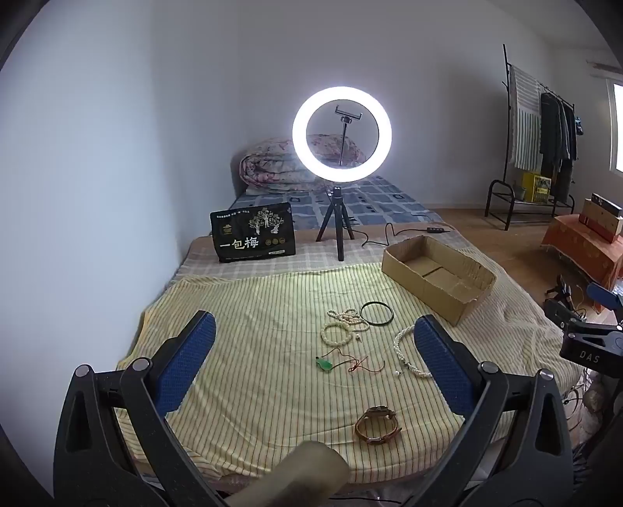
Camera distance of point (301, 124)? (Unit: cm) 54.6
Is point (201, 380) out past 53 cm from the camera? no
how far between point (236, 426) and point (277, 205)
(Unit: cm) 54.6
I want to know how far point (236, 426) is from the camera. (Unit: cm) 26.1
